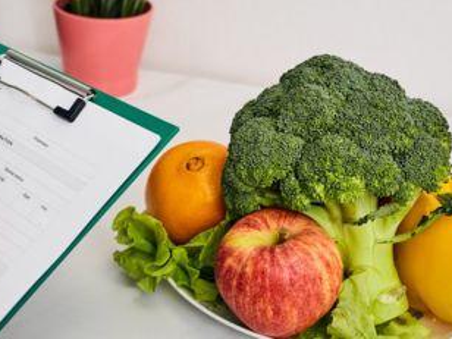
Do you know how wide the orange fruit is, in centimeters?
=> About 8.3 centimeters.
